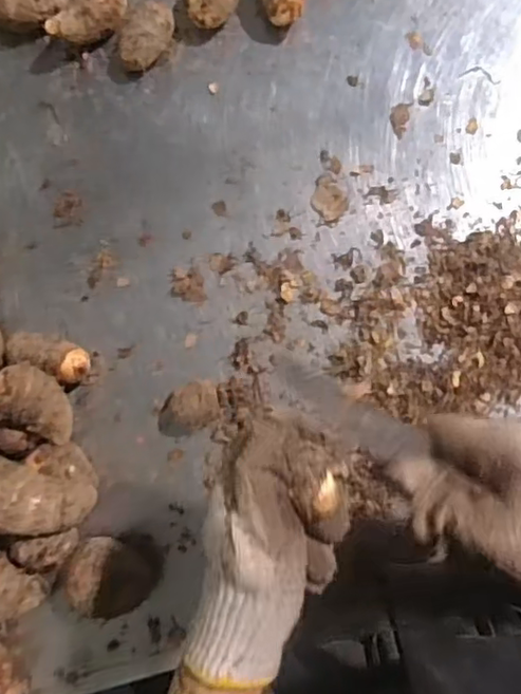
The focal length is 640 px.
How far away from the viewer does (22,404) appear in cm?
51.2

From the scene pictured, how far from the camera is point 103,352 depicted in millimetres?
567

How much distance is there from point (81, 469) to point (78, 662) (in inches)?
5.99

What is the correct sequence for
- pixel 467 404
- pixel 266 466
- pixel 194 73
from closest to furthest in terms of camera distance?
pixel 266 466, pixel 467 404, pixel 194 73

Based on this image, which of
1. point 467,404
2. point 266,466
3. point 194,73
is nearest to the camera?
point 266,466

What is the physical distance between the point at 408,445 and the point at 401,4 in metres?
0.402

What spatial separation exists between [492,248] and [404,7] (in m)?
0.232

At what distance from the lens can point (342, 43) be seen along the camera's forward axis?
21.51 inches

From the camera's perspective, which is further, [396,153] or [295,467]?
[396,153]

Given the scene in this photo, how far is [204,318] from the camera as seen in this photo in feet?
1.817

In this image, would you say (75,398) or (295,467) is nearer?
(295,467)

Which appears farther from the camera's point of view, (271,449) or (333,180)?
(333,180)

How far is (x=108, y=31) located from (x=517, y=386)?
0.468 metres

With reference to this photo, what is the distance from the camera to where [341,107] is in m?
0.546

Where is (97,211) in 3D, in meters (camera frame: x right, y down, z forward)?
(-0.142, -0.120, 0.573)

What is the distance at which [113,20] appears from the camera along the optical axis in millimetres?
554

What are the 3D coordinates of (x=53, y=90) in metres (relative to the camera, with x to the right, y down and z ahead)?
(-0.186, -0.232, 0.580)

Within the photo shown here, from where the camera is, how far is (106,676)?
563 millimetres

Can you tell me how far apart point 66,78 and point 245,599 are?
47.3cm

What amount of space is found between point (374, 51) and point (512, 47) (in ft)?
0.401

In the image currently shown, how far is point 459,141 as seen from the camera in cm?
53.3

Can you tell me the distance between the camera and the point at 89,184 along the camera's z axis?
575mm

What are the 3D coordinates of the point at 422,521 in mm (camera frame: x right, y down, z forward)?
(86, 91, 344)
